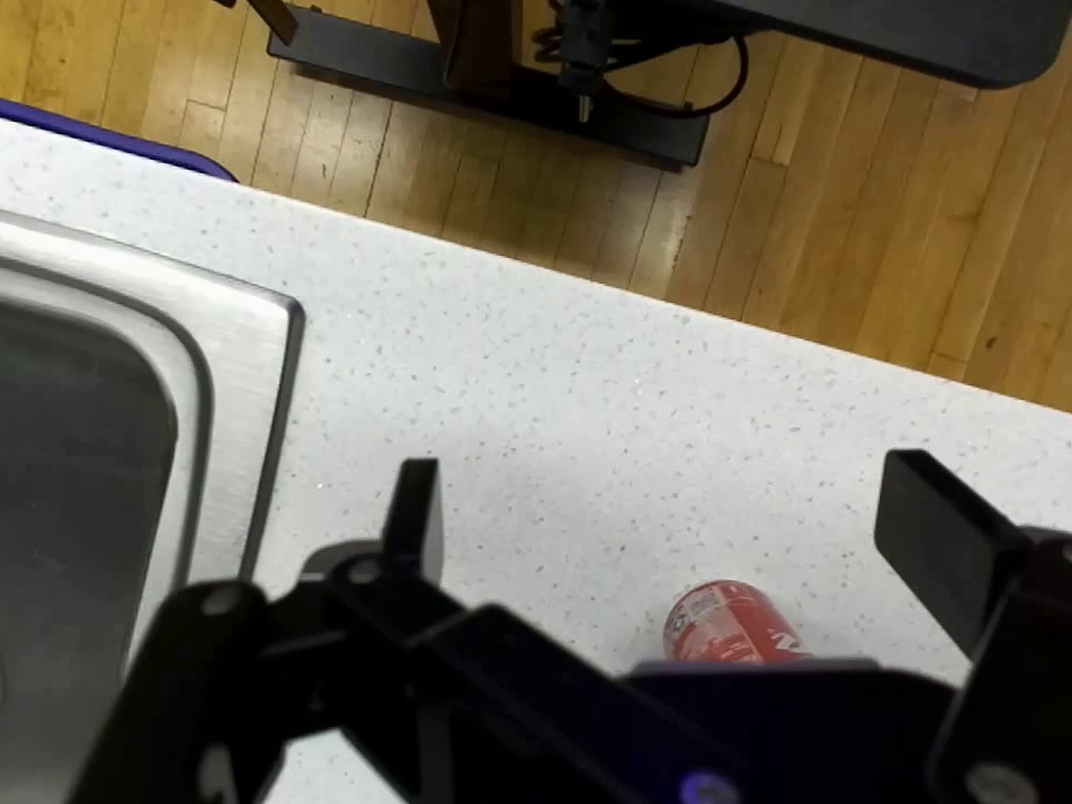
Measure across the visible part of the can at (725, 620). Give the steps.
Real size ≈ 5.7 cm
Edges: (666, 619), (789, 623)
Apparent size = √((789 − 666)² + (623 − 619)²) = 123 px
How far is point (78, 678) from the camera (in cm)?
40.9
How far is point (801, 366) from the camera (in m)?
0.38
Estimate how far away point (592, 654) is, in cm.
40.2
